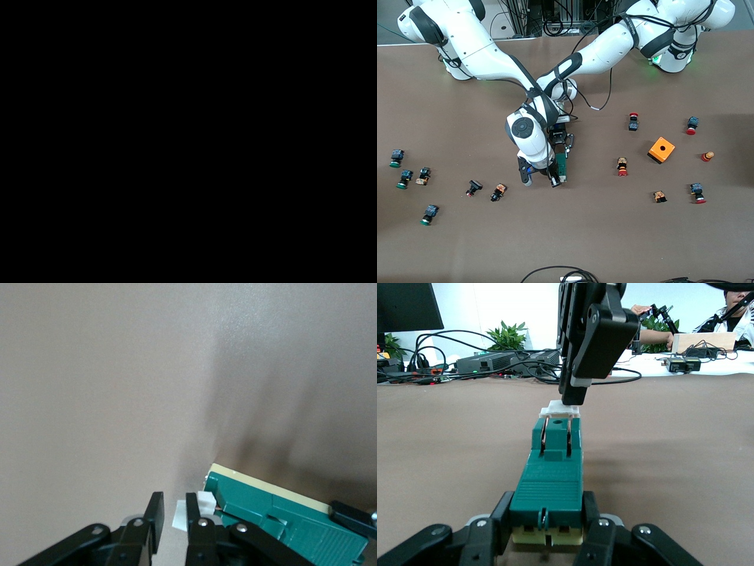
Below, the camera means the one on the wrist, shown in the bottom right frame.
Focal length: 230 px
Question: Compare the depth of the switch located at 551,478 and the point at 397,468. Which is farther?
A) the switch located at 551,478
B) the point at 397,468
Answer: B) the point at 397,468

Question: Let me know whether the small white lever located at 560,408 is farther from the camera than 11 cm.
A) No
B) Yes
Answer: B) Yes

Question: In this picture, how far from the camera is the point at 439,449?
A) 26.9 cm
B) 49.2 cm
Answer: A) 26.9 cm

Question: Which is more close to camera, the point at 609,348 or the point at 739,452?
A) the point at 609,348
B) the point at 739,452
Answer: A) the point at 609,348

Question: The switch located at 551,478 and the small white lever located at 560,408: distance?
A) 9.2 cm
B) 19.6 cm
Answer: A) 9.2 cm

